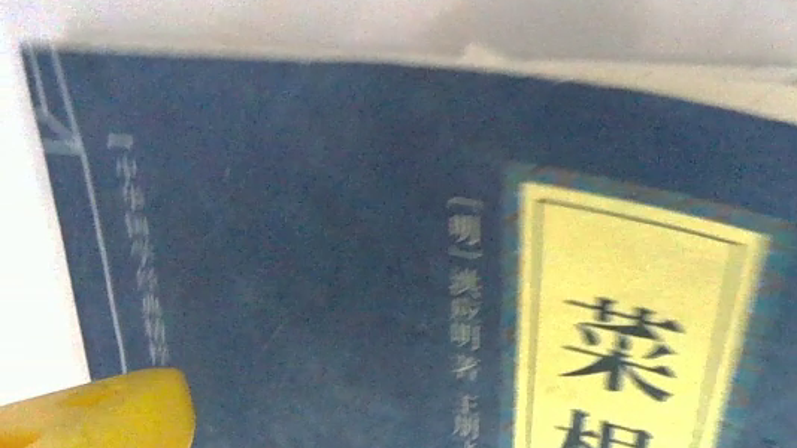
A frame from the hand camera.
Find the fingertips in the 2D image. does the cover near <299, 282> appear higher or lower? In the 2D image, the cover near <299, 282> appears higher than the fingertips.
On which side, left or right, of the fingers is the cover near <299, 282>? Left for the cover near <299, 282>.
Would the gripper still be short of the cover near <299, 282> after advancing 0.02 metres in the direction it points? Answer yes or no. no
